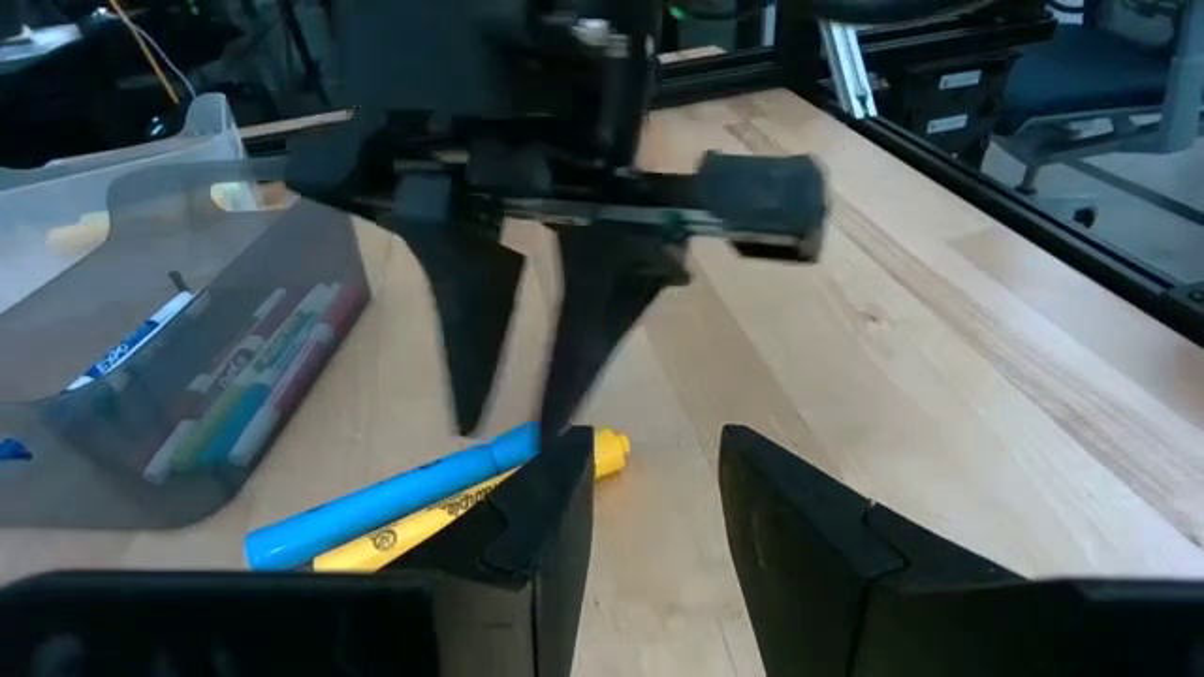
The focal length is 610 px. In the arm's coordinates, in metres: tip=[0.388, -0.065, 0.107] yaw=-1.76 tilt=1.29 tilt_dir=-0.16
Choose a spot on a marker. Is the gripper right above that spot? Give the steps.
Marker: at (362, 555)
Spot straight below the gripper: below the image
Offset right in the image ~ -0.105 m
Offset up in the image ~ 0.049 m
Image right, in the arm's axes = (cos(yaw), sin(yaw)) = (cos(-1.76), sin(-1.76)) = (-0.188, -0.982)
Image up, in the arm's axes = (-sin(yaw), cos(yaw)) = (0.982, -0.188)
Move = offset right * image right + offset up * image up = -0.105 * (-0.188, -0.982) + 0.049 * (0.982, -0.188) = (0.068, 0.094) m
New position = tip + move = (0.388, -0.065) + (0.068, 0.094) = (0.456, 0.029) m
Length of the move = sqrt(0.068**2 + 0.094**2) = 0.116 m
Lined up (within 0.02 m)? 0.116 >= 0.02, so no
